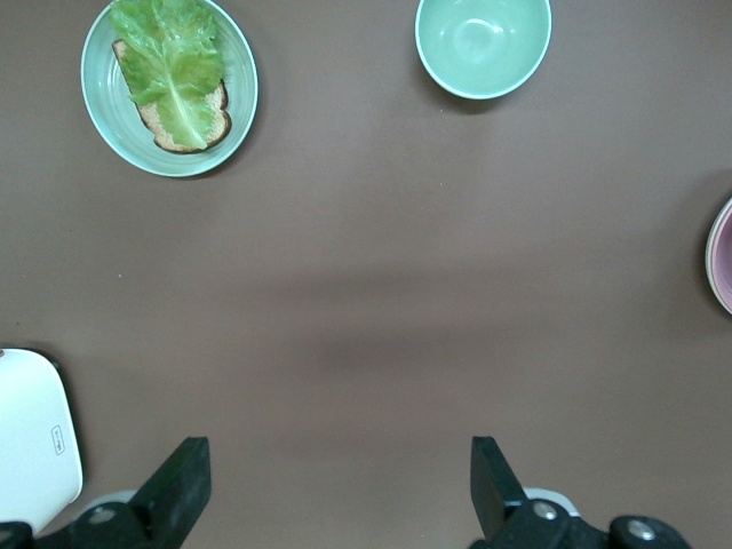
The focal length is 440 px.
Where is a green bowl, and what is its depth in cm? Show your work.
Pixel: (483, 44)
Edge pixels: (418, 50), (546, 50)
Span in pixels = 546 - 418 = 128 px
True span: about 13.2 cm
Distance = focal length * true span / span in pixels = 440 * 13.2 / 128 = 45.4 cm
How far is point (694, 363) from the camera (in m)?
0.553
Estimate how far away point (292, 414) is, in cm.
59.0
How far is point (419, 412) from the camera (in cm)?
58.1
